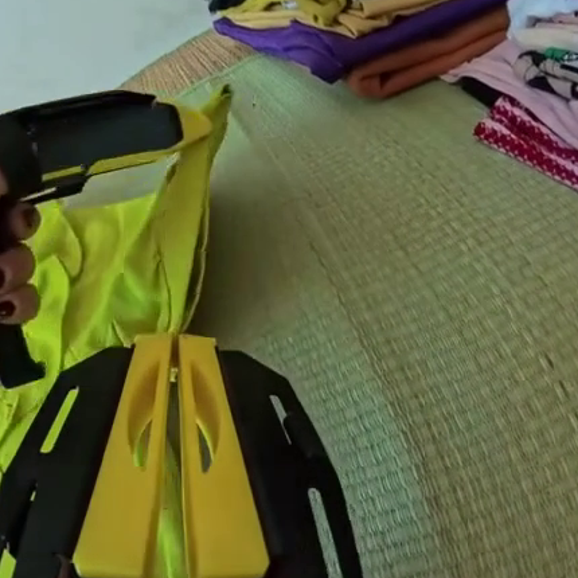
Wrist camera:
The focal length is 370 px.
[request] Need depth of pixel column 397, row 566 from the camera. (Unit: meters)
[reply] 0.136 m
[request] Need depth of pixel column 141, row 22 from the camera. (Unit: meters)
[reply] 0.609 m
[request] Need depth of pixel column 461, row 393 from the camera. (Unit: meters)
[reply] 0.174 m
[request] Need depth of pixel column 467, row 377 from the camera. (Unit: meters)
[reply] 0.177 m
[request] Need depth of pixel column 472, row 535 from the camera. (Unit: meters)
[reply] 0.135 m
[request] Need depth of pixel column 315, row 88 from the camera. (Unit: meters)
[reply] 0.376 m
